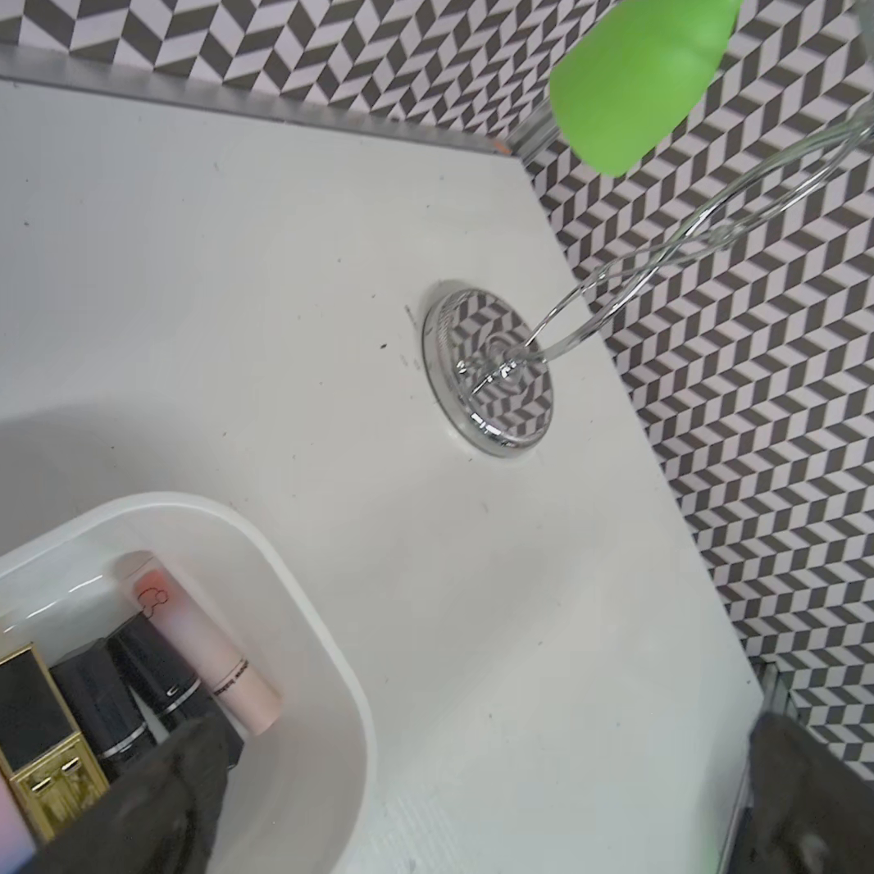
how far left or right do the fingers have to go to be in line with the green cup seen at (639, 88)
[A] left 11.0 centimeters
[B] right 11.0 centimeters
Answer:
[B] right 11.0 centimeters
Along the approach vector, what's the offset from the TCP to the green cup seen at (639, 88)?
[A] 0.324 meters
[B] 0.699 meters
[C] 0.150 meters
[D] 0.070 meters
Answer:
[A] 0.324 meters
